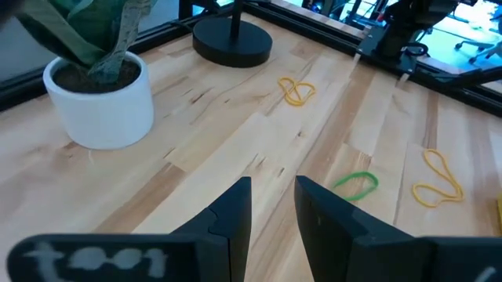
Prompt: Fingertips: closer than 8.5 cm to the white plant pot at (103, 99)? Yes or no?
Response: no

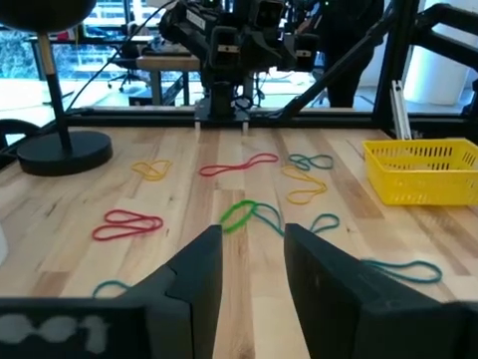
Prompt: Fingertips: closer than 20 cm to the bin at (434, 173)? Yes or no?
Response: no

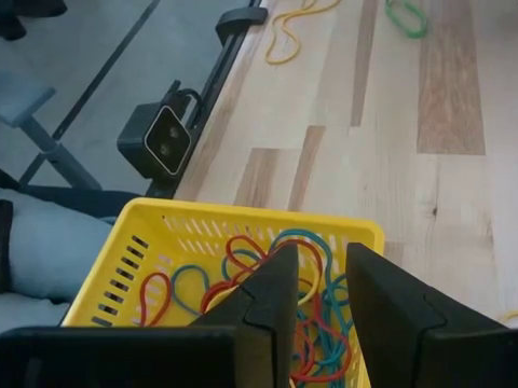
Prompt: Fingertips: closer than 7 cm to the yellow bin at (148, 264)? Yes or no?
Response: no

